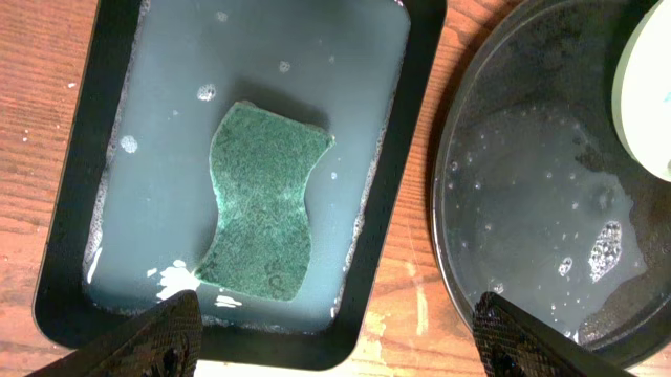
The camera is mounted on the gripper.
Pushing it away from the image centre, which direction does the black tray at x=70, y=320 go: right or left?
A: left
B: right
A: left
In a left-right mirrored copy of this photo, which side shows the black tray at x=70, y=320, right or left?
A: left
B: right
B: right
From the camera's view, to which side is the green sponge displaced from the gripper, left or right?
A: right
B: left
B: left
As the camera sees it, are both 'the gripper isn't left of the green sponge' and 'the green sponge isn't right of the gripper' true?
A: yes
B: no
A: yes
